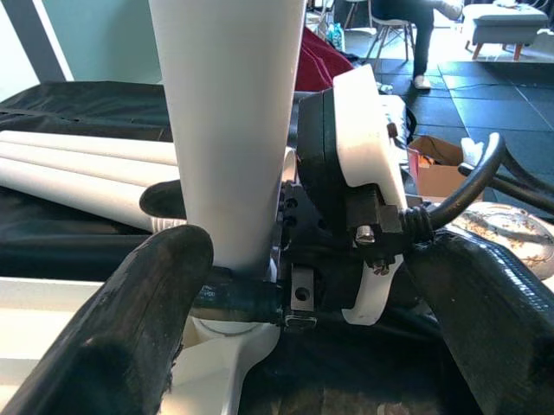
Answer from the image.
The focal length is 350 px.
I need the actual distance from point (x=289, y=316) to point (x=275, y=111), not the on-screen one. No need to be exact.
90 mm
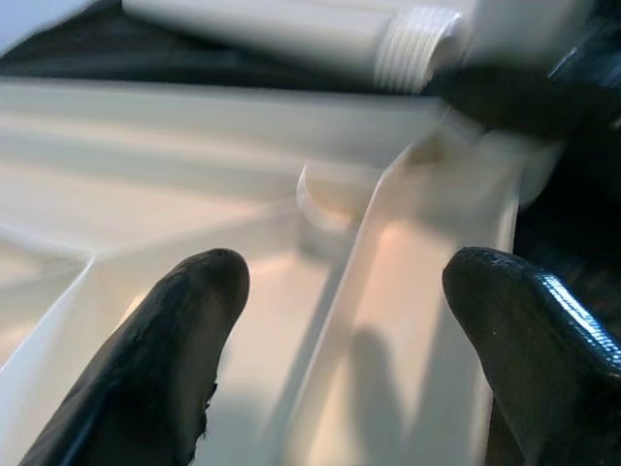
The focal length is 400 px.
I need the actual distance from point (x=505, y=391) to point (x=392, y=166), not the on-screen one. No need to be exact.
101 mm
